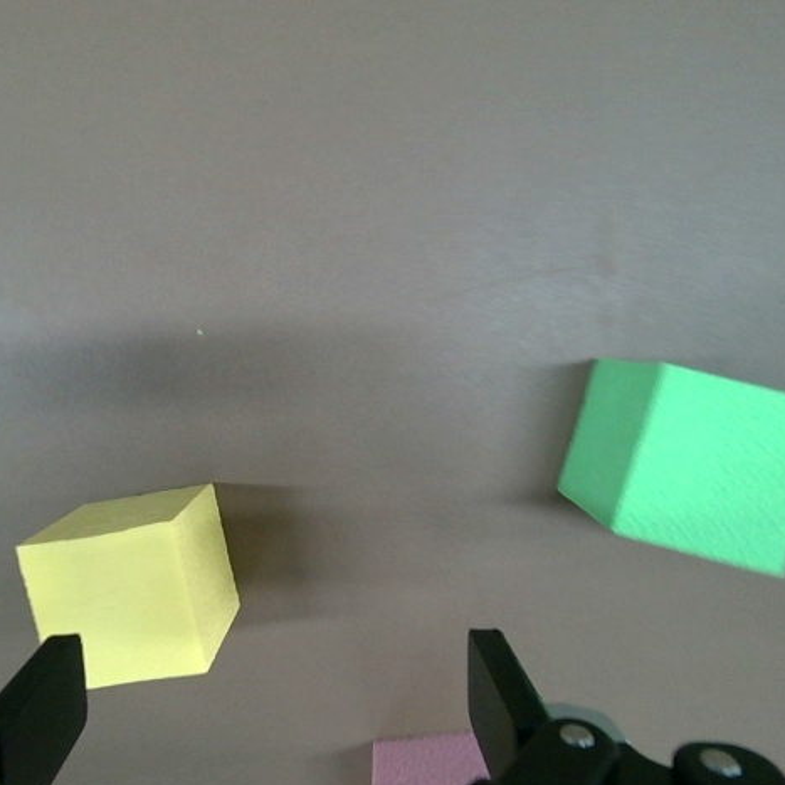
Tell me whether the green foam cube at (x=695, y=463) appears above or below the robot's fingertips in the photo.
The green foam cube at (x=695, y=463) appears above the robot's fingertips in the photo.

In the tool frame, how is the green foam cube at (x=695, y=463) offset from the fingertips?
You'd move 13.9 cm right, 3.4 cm up and 5.9 cm forward.

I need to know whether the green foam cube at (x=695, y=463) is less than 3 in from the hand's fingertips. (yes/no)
No

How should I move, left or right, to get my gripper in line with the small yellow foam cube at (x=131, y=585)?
Should be left.

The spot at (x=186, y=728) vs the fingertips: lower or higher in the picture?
The spot at (x=186, y=728) is lower in the picture.

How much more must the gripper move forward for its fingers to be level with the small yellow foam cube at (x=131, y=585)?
7.4 cm in the pointing direction.

